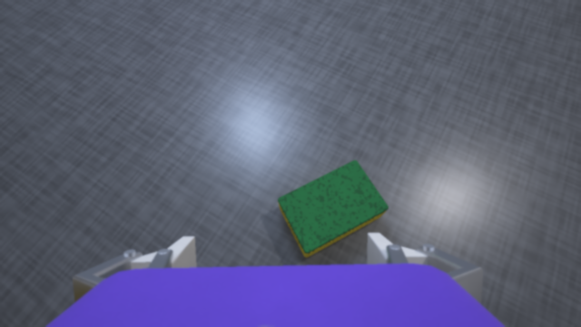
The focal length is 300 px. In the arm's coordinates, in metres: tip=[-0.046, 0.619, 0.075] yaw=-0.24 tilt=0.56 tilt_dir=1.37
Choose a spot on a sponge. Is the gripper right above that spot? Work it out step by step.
Sponge: pixel (331, 207)
Spot straight below the gripper: (290, 278)
Gap right in the picture ≈ 0.045 m
Gap up in the picture ≈ 0.067 m
Picture right, in the arm's axes = (cos(yaw), sin(yaw)) = (cos(-0.24), sin(-0.24)) = (0.971, -0.238)
Picture up, in the arm's axes = (-sin(yaw), cos(yaw)) = (0.238, 0.971)
Move = gap right * picture right + gap up * picture up = 0.045 * (0.971, -0.238) + 0.067 * (0.238, 0.971) = (0.060, 0.054) m
New position = tip + move = (-0.046, 0.619) + (0.060, 0.054) = (0.014, 0.673) m
Distance to move = sqrt(0.060^2 + 0.054^2) = 0.081 m
Lined up (within 0.02 m)? 0.081 >= 0.02, so no
